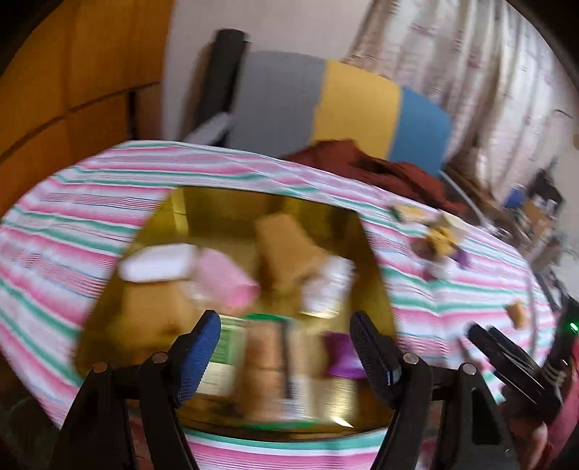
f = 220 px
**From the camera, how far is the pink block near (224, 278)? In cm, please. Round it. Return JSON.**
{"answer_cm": 20}

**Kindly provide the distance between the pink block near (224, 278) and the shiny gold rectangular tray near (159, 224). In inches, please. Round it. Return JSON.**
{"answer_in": 5}

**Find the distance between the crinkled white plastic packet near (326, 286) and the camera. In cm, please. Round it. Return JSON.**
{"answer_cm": 22}

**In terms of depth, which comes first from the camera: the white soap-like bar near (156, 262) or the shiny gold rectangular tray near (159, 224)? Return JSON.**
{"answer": "white soap-like bar"}

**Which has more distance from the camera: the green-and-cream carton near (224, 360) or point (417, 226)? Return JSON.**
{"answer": "point (417, 226)"}

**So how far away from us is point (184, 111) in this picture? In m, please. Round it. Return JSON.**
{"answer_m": 1.01}

